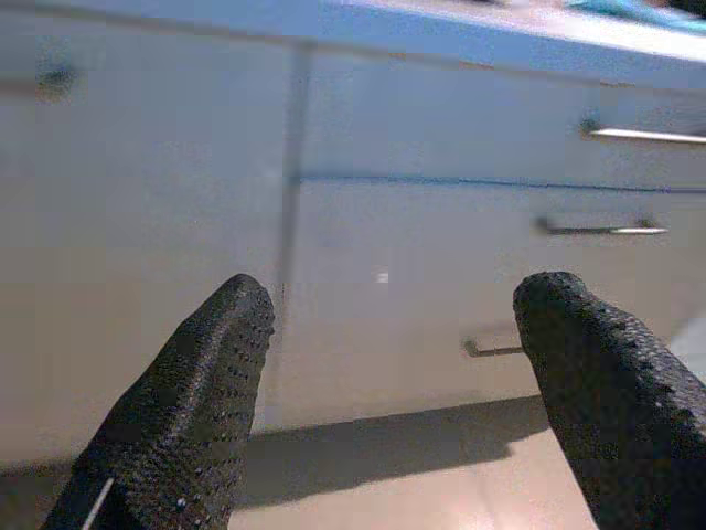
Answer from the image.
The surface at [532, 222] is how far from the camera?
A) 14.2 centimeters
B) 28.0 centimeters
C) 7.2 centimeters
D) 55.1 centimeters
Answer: D
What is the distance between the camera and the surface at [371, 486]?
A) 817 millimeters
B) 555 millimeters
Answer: A
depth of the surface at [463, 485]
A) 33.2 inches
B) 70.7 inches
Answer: A
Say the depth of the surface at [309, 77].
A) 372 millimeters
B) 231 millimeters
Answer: A
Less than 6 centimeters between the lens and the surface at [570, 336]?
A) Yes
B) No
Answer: B
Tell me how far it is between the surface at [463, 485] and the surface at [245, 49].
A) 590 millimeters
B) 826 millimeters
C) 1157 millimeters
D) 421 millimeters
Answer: B
